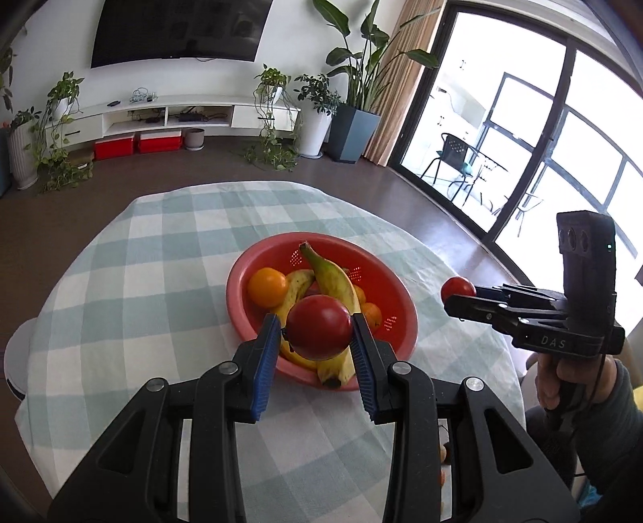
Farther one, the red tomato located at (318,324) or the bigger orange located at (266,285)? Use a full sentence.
As for the red tomato located at (318,324) and the bigger orange located at (266,285), the farther away is the bigger orange.

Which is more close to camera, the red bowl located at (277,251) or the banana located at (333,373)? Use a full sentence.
Looking at the red bowl located at (277,251) and the banana located at (333,373), the camera sits closer to the banana.

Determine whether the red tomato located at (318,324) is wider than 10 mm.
Yes.

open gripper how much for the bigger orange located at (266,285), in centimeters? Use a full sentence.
Width-wise, the bigger orange located at (266,285) comes in at 3.8 cm.

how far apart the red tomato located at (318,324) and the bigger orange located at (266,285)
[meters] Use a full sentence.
The segment joining the red tomato located at (318,324) and the bigger orange located at (266,285) has a length of 0.135 m.

